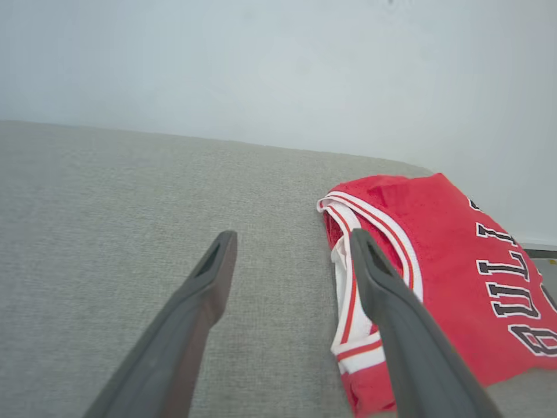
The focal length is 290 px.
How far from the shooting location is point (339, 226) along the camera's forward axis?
24.3 cm

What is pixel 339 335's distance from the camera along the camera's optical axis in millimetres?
167

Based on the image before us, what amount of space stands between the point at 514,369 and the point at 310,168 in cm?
29.1

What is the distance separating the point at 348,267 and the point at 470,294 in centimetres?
9.8

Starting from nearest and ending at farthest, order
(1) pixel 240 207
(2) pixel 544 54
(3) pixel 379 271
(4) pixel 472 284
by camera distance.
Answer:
(3) pixel 379 271, (4) pixel 472 284, (1) pixel 240 207, (2) pixel 544 54

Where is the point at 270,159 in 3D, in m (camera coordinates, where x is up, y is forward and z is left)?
(0.065, 0.385, 0.010)

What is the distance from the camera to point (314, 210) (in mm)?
295

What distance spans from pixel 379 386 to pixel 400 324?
3.95 inches

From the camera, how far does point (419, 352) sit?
60mm

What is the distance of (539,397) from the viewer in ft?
0.54

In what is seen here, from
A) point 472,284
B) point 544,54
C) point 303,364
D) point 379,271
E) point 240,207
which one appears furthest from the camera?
point 544,54

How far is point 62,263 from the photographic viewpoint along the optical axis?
209mm

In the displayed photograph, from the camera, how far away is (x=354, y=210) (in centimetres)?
25.1

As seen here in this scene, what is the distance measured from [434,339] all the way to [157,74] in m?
0.58

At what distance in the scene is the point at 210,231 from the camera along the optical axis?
250mm

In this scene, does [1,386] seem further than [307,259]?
No

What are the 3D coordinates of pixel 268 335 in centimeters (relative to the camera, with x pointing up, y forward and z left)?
(-8.3, 18.3, 0.7)

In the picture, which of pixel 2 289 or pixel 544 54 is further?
pixel 544 54

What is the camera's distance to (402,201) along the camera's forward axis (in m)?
0.24

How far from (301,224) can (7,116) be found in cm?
61.7

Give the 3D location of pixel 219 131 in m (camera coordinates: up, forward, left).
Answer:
(0.150, 0.574, 0.112)

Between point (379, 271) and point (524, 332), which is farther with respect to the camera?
point (524, 332)

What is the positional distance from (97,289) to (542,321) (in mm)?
337
